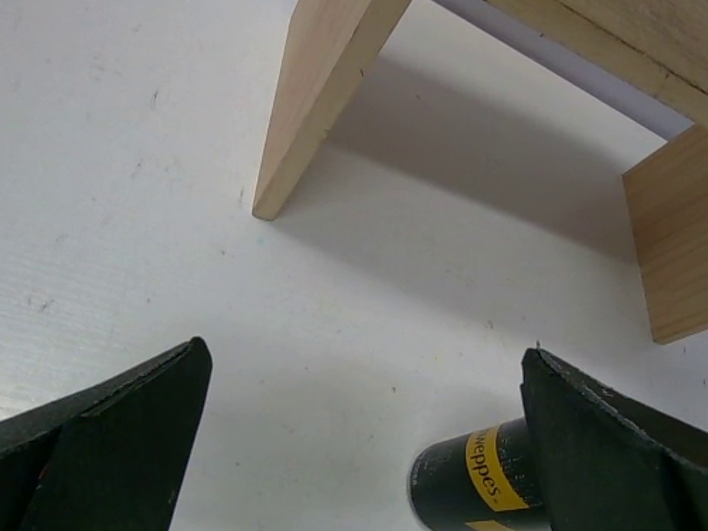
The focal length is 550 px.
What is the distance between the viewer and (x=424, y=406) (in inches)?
14.13

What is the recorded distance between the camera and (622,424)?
0.287 feet

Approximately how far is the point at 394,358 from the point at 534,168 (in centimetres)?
26.1

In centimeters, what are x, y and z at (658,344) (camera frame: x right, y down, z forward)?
(28.3, 7.3, 49.2)

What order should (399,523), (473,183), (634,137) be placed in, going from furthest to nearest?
1. (634,137)
2. (473,183)
3. (399,523)

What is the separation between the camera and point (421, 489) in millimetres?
317

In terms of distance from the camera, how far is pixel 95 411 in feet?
0.315

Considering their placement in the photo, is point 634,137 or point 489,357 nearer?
point 489,357

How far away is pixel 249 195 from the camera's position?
1.213 ft

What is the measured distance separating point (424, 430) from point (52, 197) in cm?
25.9

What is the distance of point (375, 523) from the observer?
12.28 inches

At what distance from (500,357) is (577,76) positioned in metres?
0.380

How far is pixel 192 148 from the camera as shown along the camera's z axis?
36.6 cm

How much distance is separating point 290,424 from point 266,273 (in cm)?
9.5

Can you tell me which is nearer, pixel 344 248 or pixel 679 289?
pixel 344 248

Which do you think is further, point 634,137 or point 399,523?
point 634,137

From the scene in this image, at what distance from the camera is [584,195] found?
0.537 meters

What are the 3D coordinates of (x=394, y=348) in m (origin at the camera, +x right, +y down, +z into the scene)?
(0.028, 0.056, 0.367)

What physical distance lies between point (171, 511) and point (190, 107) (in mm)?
307

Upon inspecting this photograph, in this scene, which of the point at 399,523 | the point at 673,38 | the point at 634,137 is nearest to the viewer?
the point at 673,38

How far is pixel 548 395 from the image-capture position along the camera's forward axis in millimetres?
122

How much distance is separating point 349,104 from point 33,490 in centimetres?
40.2

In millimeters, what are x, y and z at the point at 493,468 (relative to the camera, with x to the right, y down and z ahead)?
(68, 99, 260)
